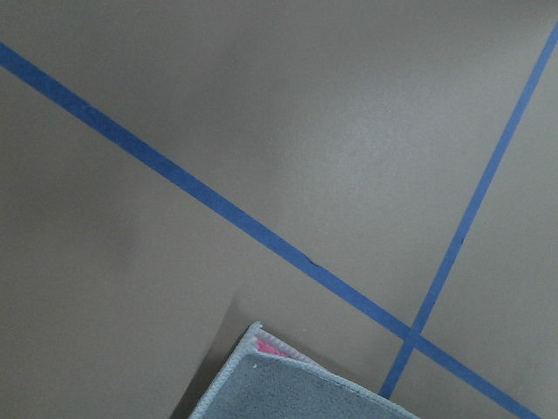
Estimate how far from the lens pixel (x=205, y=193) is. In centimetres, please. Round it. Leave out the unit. 24
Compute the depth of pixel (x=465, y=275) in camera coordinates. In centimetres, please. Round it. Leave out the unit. 31
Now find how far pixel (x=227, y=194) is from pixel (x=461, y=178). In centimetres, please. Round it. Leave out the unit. 18
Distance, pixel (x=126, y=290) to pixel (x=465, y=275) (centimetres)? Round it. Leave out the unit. 24
